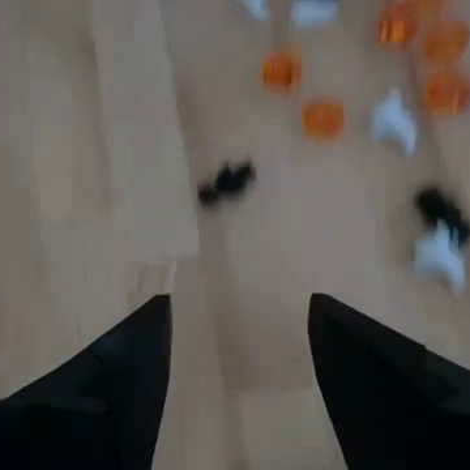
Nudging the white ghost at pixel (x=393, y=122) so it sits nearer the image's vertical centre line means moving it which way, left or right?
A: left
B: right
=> A
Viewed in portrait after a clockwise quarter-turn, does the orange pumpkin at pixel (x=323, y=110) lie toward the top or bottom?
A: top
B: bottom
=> B
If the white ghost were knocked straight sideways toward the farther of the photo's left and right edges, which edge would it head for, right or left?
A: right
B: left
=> B
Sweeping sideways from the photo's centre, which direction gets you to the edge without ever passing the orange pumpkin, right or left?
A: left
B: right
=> A
